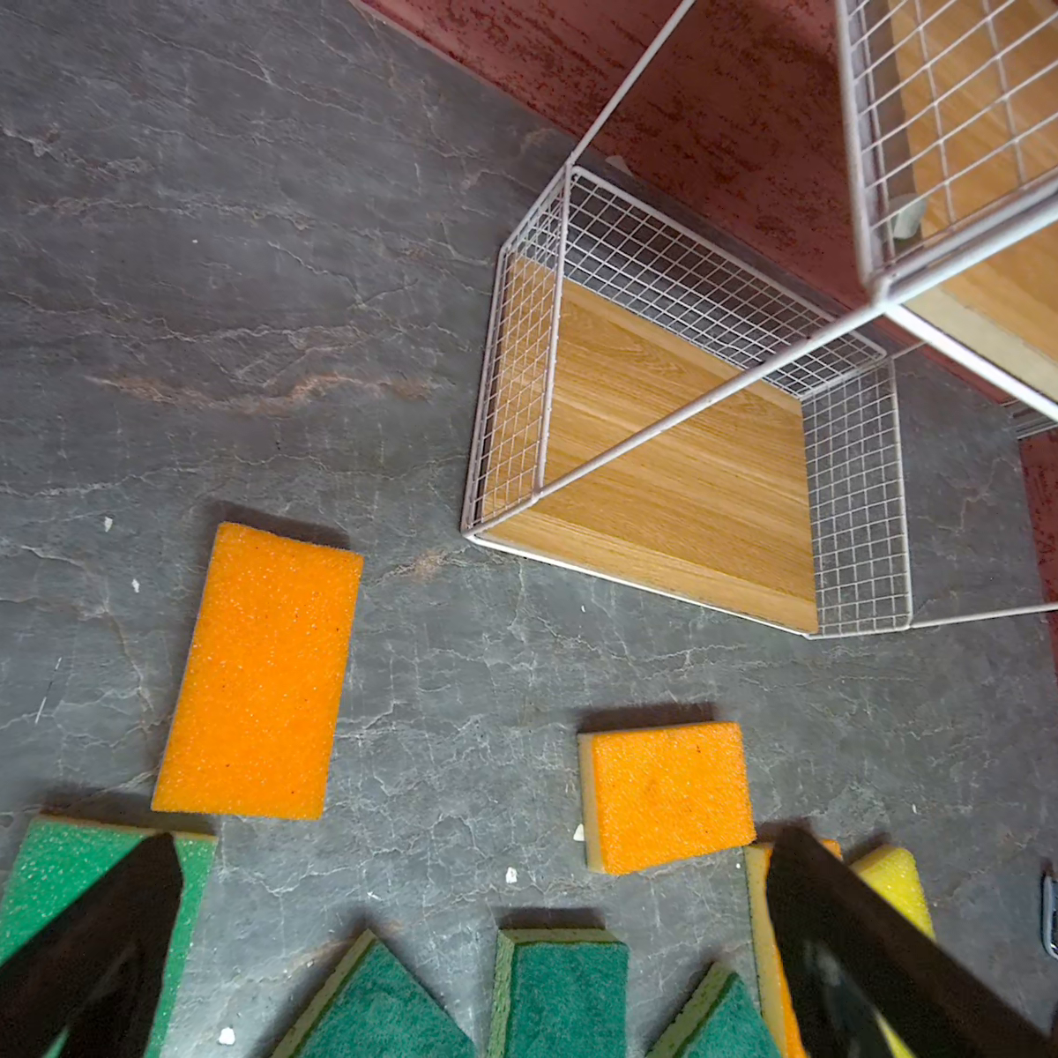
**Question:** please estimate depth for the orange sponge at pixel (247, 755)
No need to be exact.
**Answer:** Around 26 cm.

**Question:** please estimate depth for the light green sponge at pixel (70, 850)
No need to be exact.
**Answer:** Around 23 cm.

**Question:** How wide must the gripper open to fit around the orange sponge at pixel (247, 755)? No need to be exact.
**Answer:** Around 7 cm.

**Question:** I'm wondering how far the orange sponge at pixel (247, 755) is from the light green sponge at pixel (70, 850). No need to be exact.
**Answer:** Around 7 cm.

